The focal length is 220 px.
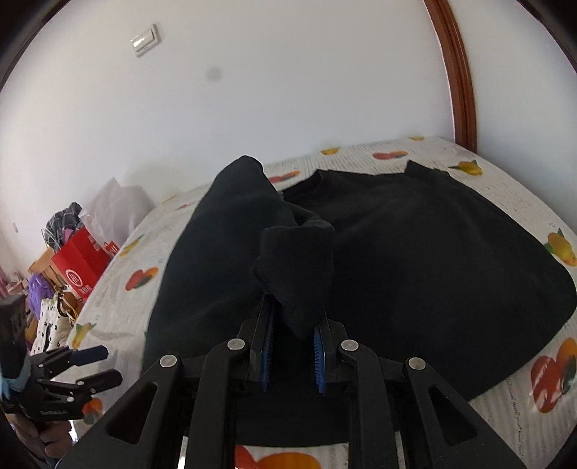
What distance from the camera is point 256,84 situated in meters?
0.439

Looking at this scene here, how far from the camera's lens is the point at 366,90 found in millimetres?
442

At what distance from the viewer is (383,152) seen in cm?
44.7

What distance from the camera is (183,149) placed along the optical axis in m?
0.533

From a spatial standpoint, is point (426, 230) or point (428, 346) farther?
point (426, 230)

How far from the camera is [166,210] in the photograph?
0.527m

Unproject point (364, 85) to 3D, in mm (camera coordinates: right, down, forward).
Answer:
(179, -406, 434)

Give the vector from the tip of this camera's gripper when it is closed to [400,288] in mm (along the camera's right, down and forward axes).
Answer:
(80, -5, 24)

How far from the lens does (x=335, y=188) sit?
32.3 centimetres

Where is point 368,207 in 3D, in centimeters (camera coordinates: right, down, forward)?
(9.2, -4.7, 25.9)

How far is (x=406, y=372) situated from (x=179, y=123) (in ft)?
2.194

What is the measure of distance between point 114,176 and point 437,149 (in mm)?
965

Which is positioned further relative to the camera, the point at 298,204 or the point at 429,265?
the point at 298,204

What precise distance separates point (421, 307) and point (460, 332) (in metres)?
0.036

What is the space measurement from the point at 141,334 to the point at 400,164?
1.646 feet

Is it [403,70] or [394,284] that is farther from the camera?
[403,70]

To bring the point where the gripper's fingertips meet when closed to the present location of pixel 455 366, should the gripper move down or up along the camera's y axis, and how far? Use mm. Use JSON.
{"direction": "down", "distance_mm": 39}

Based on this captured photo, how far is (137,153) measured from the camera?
0.522 meters

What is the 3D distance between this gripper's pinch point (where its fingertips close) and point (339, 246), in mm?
93

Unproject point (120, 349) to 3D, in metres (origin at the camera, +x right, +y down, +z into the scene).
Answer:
(-0.215, 0.128, 0.193)

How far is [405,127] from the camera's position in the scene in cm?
49.1

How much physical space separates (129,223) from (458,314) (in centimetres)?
78.9

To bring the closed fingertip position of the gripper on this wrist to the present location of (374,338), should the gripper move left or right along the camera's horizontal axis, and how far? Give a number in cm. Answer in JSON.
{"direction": "right", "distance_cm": 5.3}

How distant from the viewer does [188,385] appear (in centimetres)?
6.0

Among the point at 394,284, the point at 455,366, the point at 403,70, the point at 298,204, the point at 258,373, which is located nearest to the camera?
the point at 258,373

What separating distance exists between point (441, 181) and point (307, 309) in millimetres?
275

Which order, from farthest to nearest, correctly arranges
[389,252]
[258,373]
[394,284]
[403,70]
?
[403,70] → [389,252] → [394,284] → [258,373]
